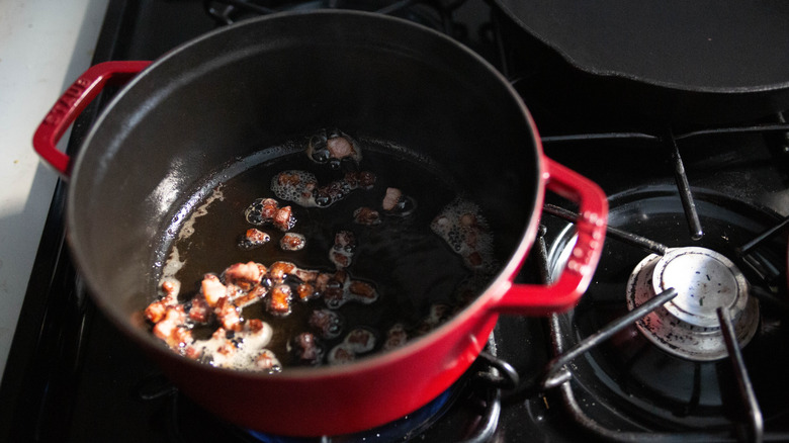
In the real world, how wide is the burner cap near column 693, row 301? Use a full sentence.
The real-world width of the burner cap near column 693, row 301 is close to 77 millimetres.
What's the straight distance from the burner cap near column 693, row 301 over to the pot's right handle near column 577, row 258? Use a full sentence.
distance from the burner cap near column 693, row 301 to the pot's right handle near column 577, row 258 is roughly 116 millimetres
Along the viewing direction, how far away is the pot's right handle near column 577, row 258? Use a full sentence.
The pot's right handle near column 577, row 258 has a depth from the camera of 402 millimetres.
